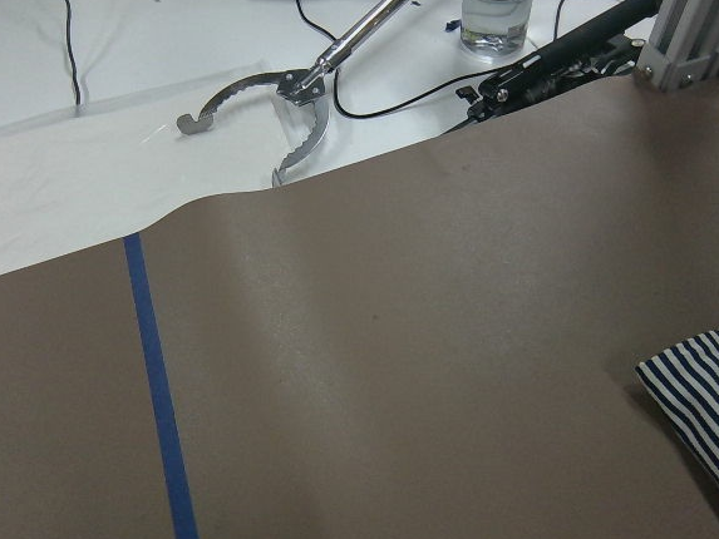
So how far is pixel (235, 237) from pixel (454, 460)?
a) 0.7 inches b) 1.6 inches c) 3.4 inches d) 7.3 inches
d
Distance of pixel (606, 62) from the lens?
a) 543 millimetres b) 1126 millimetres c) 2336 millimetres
a
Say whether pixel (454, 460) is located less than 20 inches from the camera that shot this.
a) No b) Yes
b
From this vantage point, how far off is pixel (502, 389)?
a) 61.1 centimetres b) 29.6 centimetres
b
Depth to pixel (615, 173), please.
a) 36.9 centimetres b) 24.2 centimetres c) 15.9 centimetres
a
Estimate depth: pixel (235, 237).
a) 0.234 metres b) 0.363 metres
b
